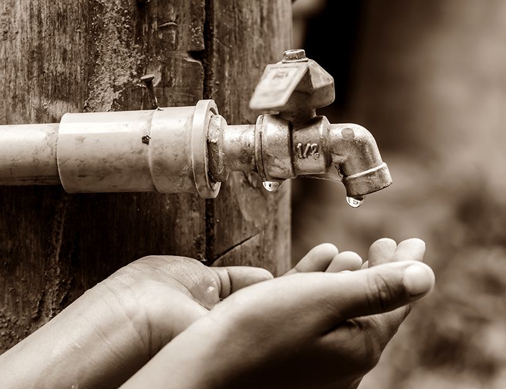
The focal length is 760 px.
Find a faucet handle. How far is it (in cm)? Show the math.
Position in the image: (293, 86)
Opposite edges: (253, 93), (333, 79)
Span in pixels = √((333 − 253)² + (93 − 79)²) = 81 px
True span ≈ 4.0 cm
Distance = focal length × true span ÷ span in pixels = 760 × 4.0 ÷ 81 = 37.5 cm
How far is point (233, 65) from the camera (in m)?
0.462
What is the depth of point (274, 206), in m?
0.508
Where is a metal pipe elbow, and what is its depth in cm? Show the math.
Position in the image: (358, 160)
Opposite edges: (339, 124), (375, 191)
Span in pixels = √((375 − 339)² + (191 − 124)²) = 76 px
True span ≈ 3.9 cm
Distance = focal length × true span ÷ span in pixels = 760 × 3.9 ÷ 76 = 39.0 cm
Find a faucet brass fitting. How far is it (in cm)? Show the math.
Position in the image: (298, 134)
Opposite edges: (212, 118), (385, 163)
Span in pixels = √((385 − 212)² + (163 − 118)²) = 179 px
True span ≈ 9.1 cm
Distance = focal length × true span ÷ span in pixels = 760 × 9.1 ÷ 179 = 38.6 cm
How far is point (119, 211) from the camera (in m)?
0.438
